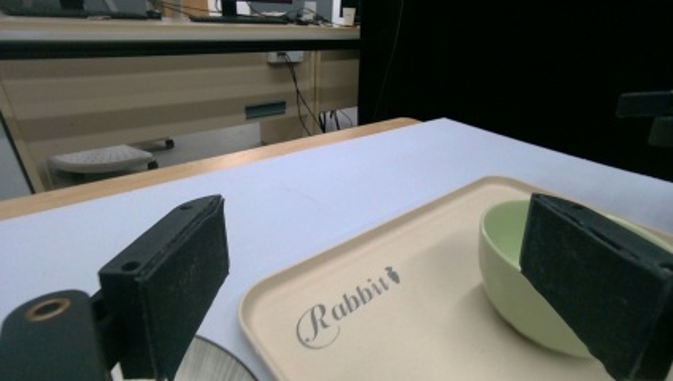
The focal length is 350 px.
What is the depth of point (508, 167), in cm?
50.5
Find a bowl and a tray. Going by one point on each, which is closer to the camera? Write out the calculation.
Bowl: at (519, 304), depth ≈ 20.9 cm
Tray: at (376, 313), depth ≈ 24.6 cm
Depths: 20.9 < 24.6
Closer: bowl
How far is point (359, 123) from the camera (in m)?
1.51
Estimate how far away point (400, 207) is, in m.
0.39
